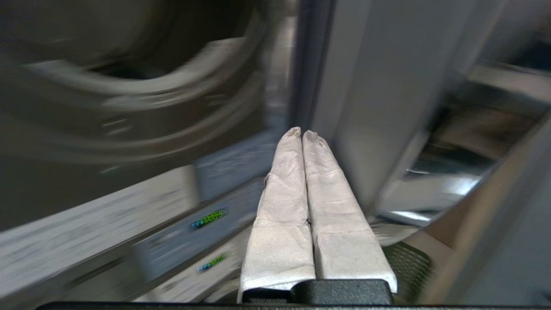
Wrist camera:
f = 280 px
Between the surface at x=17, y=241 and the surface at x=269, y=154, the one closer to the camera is the surface at x=17, y=241.
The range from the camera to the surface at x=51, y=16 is 12.8 inches.
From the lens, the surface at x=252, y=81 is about 20.9 inches away.
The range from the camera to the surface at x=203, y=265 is 24.1 inches.
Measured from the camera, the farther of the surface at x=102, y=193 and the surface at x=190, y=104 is the surface at x=190, y=104.
